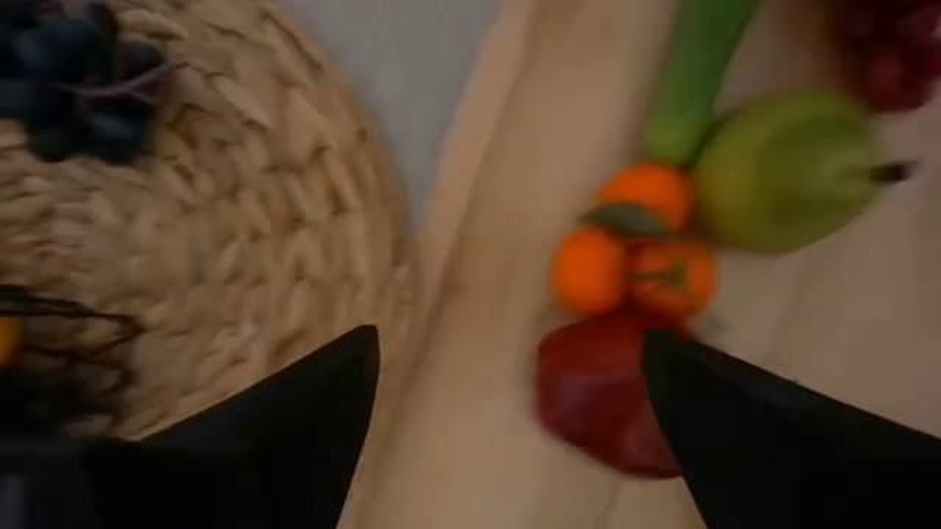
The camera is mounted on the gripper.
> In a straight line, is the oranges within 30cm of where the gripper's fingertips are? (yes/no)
Yes
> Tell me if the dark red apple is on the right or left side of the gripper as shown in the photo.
Right
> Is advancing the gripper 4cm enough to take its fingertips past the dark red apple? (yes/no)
No
